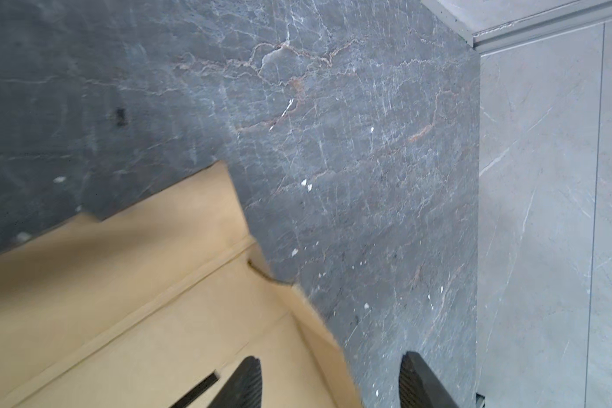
end effector tip to the cardboard at pixel (66, 337) distance: 5.0 inches
